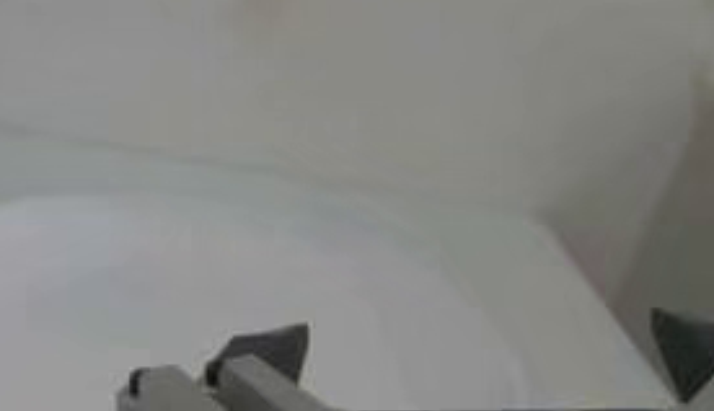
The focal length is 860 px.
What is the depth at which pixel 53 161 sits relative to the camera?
0.64 metres

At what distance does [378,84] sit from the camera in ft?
2.32

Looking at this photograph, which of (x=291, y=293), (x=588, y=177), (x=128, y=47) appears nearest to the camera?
(x=291, y=293)

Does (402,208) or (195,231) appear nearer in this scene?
(195,231)

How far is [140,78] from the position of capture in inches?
27.20

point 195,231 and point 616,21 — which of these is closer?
point 195,231

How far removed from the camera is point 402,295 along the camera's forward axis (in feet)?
1.68

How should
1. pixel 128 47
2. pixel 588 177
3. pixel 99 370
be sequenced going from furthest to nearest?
pixel 588 177, pixel 128 47, pixel 99 370

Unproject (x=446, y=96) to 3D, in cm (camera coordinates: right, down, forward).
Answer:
(7.7, -9.2, 71.4)

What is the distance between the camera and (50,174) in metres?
0.62

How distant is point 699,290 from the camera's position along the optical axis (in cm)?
79.0

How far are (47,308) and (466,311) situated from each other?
22.4 centimetres

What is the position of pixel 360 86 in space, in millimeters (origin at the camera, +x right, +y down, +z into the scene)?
(5, -99, 706)

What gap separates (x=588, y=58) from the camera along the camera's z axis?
2.339 ft

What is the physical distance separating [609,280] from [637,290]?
31 mm

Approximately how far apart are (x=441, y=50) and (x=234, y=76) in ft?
0.56

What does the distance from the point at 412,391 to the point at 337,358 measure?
4.4 centimetres

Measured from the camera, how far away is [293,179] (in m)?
0.71

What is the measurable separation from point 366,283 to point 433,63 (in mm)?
253

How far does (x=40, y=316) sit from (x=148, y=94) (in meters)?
0.29

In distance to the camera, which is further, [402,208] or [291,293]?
[402,208]

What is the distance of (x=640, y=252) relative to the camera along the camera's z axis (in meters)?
0.77

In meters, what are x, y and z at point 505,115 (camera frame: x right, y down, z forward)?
(0.129, -0.078, 0.724)
